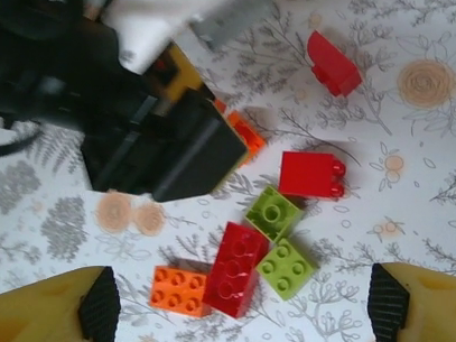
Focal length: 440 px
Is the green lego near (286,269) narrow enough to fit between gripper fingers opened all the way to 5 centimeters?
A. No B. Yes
B. Yes
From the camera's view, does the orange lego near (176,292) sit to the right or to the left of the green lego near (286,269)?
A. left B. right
A. left
